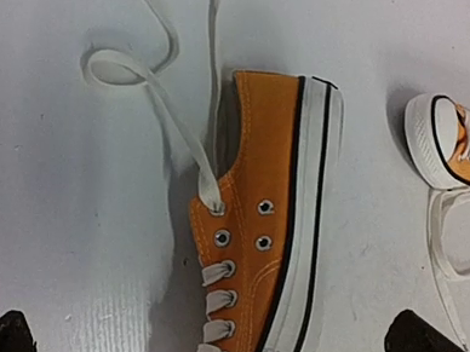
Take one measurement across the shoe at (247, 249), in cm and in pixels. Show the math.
Physical size: about 6.8 cm
Edges: (196, 244), (318, 257)
Size in pixels = sqrt((318 - 196)^2 + (257 - 244)^2) = 123 px
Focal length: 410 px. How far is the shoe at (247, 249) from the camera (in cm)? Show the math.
Distance = focal length * physical size / size in pixels = 410 * 6.8 / 123 = 22.7 cm
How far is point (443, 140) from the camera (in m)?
0.33
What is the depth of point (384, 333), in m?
0.30
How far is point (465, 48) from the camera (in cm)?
47.0
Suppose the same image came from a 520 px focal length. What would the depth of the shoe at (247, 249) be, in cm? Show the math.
Distance = focal length * physical size / size in pixels = 520 * 6.8 / 123 = 28.7 cm
